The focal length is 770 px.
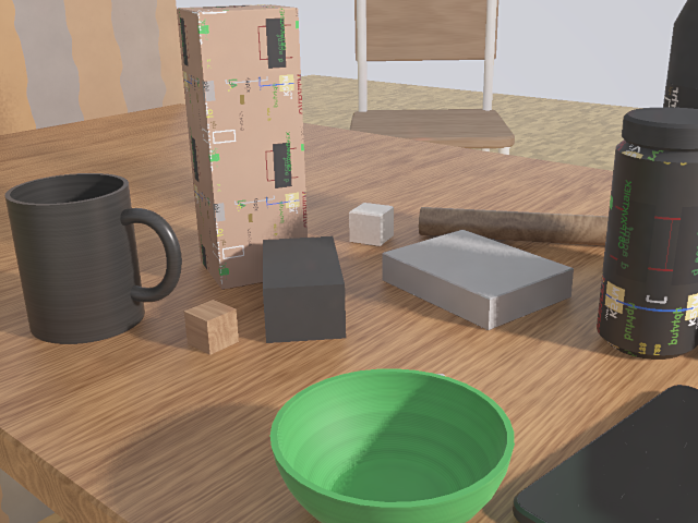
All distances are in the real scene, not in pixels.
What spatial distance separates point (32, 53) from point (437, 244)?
32.31 inches

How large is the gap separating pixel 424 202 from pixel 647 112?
0.347 metres

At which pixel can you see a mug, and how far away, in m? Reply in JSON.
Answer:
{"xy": [84, 256], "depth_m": 0.482}

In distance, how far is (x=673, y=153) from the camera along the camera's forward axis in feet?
1.375

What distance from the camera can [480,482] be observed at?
0.296 m

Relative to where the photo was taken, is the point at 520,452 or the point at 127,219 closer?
the point at 520,452

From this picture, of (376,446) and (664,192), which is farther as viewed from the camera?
(664,192)

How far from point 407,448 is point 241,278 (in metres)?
0.247

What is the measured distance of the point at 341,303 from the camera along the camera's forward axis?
49.1cm

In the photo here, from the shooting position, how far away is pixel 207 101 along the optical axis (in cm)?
52.7

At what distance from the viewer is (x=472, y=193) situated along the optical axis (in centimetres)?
80.3

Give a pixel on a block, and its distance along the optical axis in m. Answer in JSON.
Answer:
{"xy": [371, 224], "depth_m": 0.653}

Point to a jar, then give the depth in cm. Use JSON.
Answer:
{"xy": [652, 236], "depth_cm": 43.5}

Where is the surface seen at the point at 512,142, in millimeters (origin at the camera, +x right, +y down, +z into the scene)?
(423, -310, 2007)

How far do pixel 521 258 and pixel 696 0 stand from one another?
0.201m

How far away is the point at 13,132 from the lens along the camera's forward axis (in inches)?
45.12

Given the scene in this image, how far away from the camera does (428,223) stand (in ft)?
2.185

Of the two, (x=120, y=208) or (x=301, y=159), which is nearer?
(x=120, y=208)

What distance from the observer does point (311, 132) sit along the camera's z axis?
43.62 inches

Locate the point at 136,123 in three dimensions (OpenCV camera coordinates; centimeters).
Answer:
(-32.8, -21.3, 119.6)
